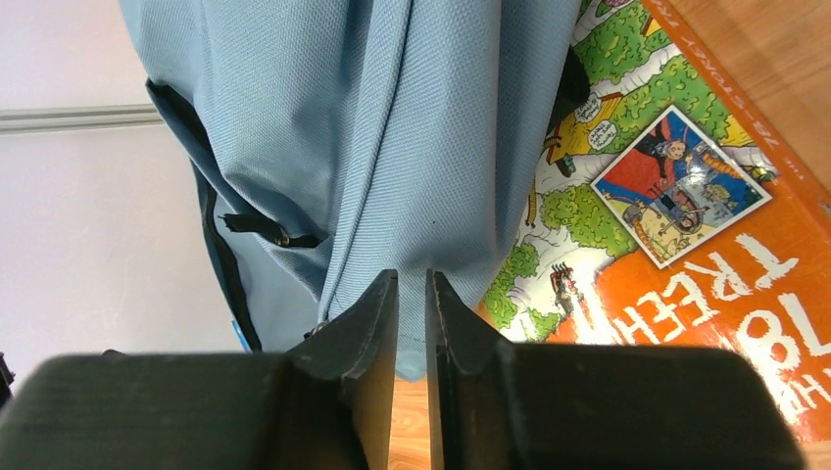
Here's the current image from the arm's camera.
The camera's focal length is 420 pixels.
end effector lateral offset to the orange book @ (x=707, y=245): right 9.7 cm
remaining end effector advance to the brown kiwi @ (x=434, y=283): not in the image
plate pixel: not in the image
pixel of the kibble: not in this picture
fingertip-to-bag fabric @ (x=392, y=127) distance: 5.5 cm
